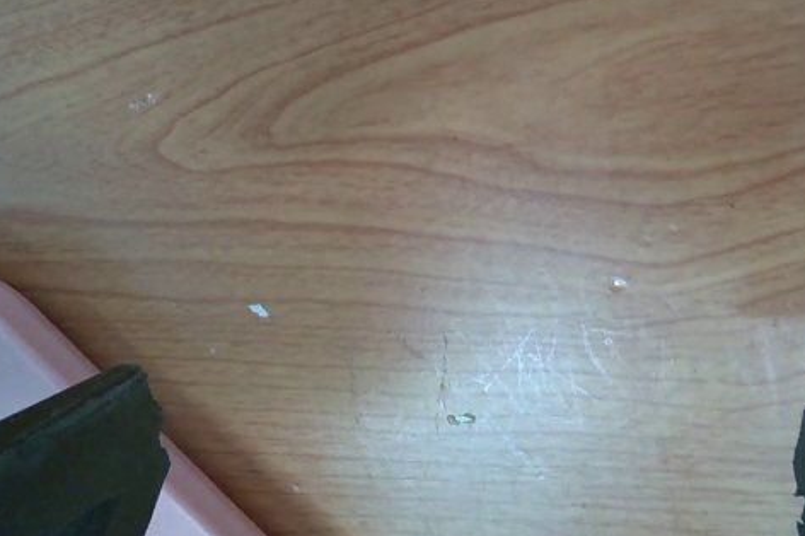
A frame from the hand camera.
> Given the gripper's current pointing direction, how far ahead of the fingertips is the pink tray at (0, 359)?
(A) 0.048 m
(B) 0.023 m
(A)
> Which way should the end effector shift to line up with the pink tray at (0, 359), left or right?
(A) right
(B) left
(B)
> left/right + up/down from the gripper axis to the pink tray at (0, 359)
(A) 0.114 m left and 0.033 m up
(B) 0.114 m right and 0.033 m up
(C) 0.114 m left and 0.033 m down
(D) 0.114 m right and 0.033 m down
(C)
